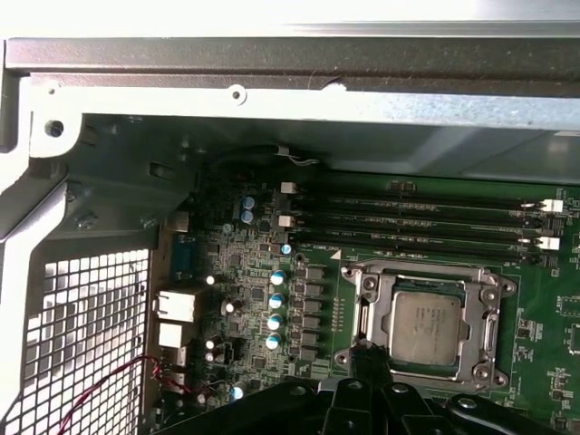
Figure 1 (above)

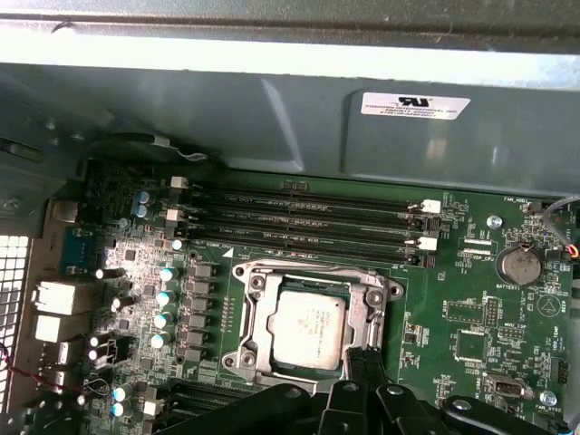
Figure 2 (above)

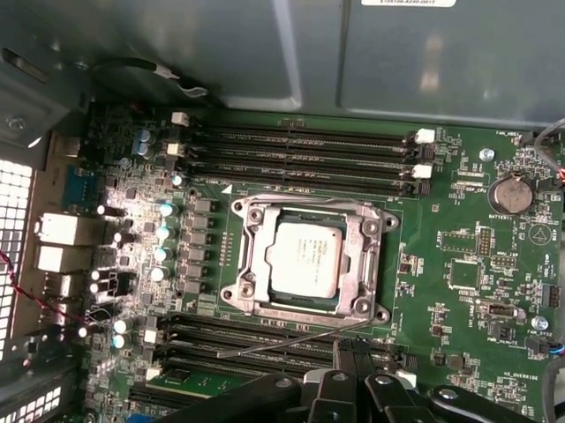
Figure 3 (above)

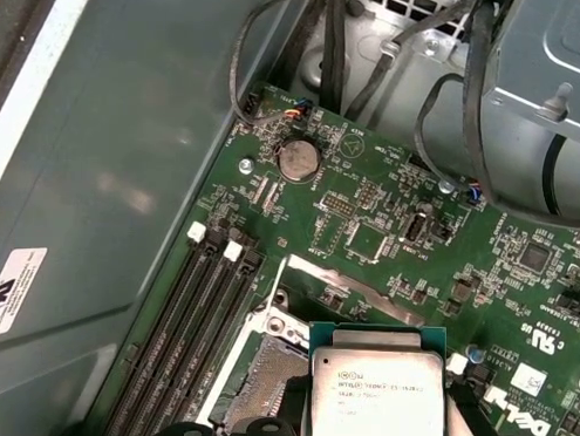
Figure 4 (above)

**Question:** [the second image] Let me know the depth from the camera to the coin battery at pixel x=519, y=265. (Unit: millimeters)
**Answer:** 196

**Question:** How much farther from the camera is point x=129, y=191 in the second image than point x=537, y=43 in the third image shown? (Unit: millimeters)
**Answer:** 107

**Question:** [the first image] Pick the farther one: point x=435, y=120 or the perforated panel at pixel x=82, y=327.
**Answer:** perforated panel at pixel x=82, y=327

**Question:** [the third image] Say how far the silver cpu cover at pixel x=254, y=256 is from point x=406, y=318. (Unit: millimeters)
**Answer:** 97

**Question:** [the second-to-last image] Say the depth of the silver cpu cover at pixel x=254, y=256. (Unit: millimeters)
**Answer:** 212

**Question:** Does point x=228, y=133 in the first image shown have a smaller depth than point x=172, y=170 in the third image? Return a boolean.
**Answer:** true

